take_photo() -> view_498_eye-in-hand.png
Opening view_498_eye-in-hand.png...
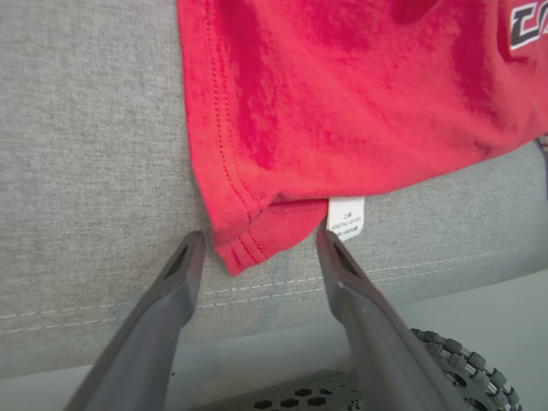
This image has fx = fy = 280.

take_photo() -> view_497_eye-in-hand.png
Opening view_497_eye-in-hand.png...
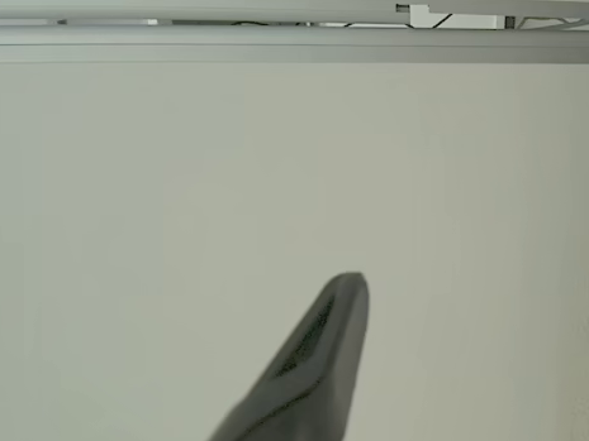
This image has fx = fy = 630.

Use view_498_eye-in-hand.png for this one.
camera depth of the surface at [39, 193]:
10cm.
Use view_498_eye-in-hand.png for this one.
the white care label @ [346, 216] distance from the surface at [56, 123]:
13cm.
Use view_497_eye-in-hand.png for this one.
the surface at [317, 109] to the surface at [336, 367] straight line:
57cm.
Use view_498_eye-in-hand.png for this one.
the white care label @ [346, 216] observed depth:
15cm.
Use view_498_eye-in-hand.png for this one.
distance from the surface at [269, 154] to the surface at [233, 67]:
4cm.
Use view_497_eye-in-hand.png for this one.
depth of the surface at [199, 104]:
66cm.
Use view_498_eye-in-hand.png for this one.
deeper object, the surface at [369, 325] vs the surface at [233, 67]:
The surface at [233, 67].
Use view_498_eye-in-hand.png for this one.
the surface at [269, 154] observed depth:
12cm.
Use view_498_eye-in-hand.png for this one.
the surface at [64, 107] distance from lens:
10cm.
